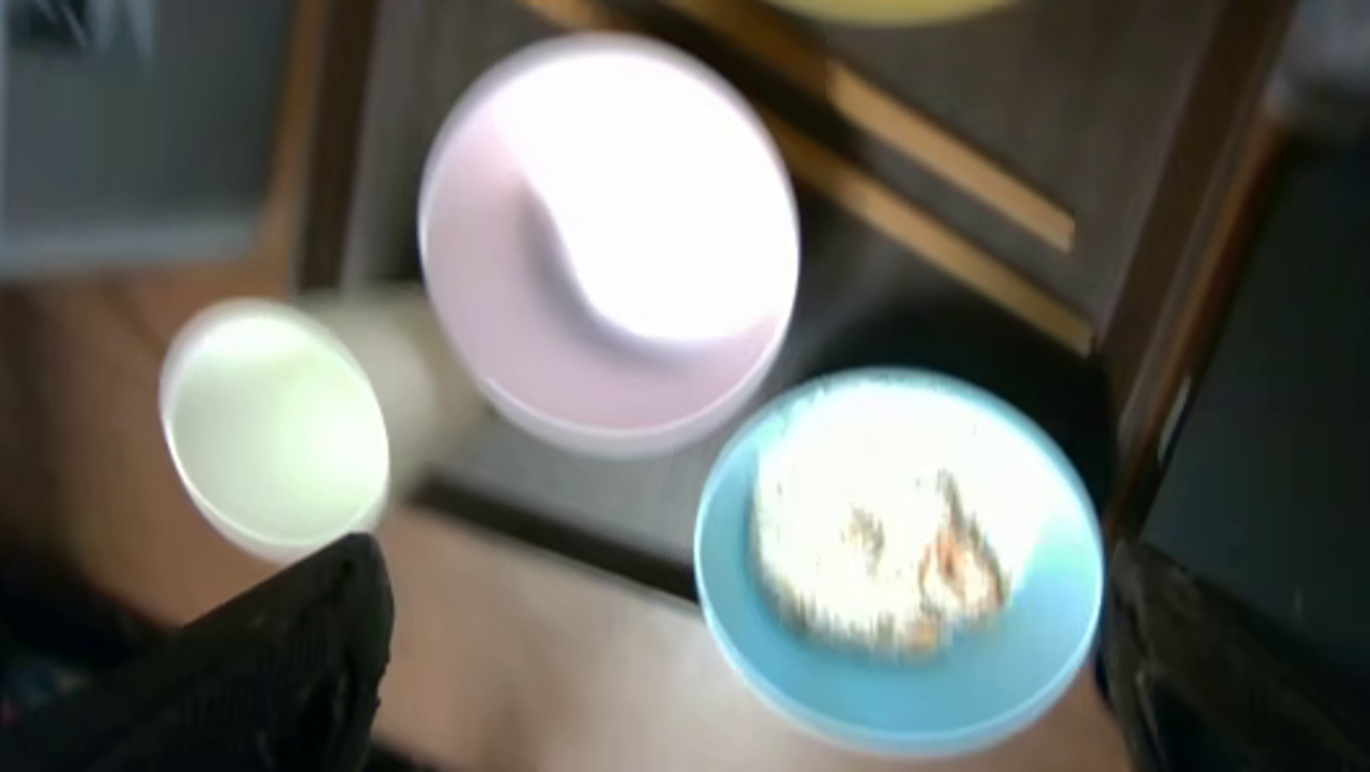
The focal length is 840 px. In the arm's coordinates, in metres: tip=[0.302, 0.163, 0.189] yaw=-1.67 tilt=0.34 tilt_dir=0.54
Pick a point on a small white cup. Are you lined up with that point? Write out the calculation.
Small white cup: pixel (319, 397)
Spot straight below the gripper: (859, 317)
Offset right in the picture ~ -0.158 m
Offset up in the picture ~ -0.021 m
Picture right, in the arm's axes = (cos(yaw), sin(yaw)) = (cos(-1.67), sin(-1.67)) = (-0.099, -0.995)
Picture up, in the arm's axes = (-sin(yaw), cos(yaw)) = (0.995, -0.099)
Move = offset right * picture right + offset up * picture up = -0.158 * (-0.099, -0.995) + (-0.021) * (0.995, -0.099) = (-0.005, 0.159) m
Target = tip + move = (0.302, 0.163) + (-0.005, 0.159) = (0.297, 0.322) m
Distance to move = sqrt((-0.005)**2 + 0.159**2) = 0.159 m
Lined up (within 0.02 m)? 0.159 >= 0.02, so no
